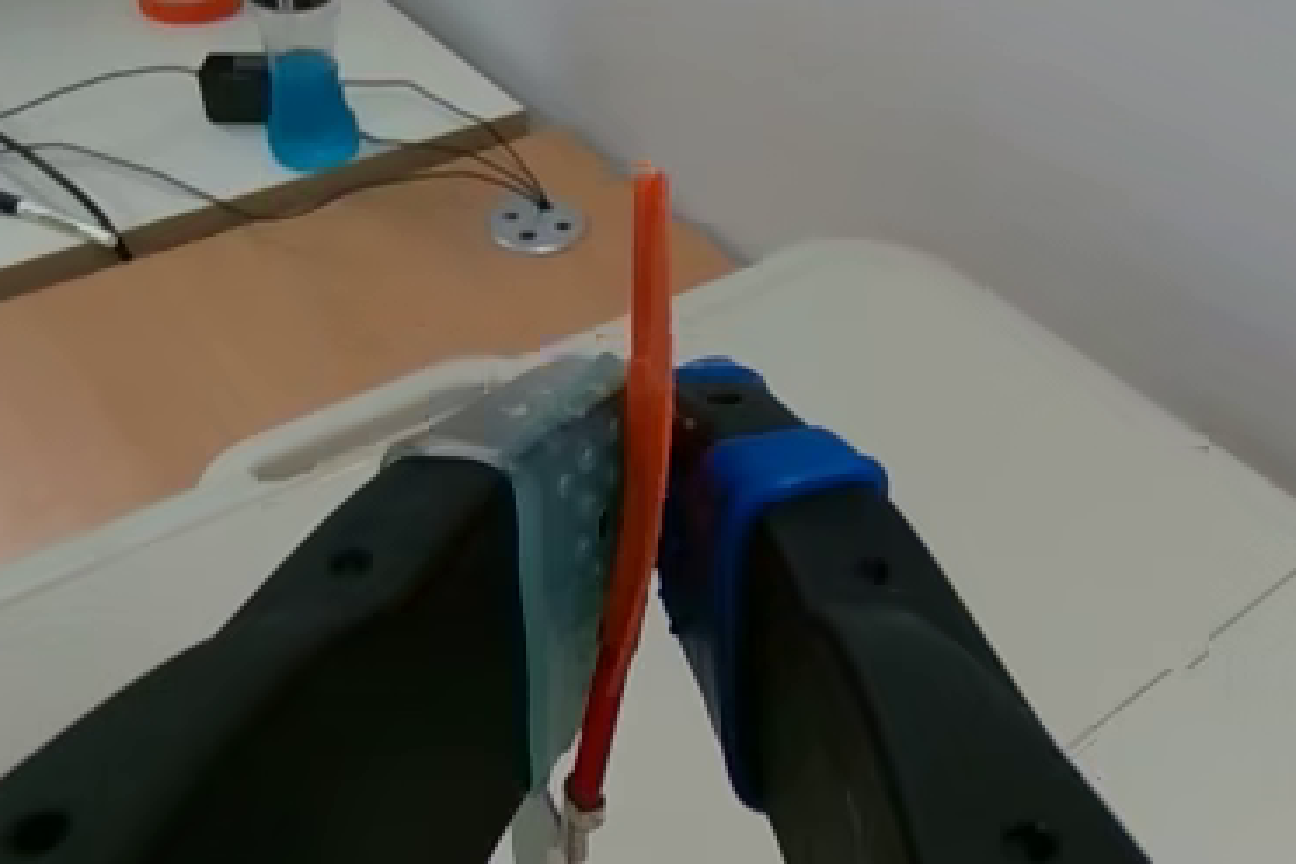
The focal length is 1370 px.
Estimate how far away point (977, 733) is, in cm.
7.4
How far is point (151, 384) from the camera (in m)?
0.87
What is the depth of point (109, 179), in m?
1.02
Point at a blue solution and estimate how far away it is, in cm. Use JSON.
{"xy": [311, 120], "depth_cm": 104.5}
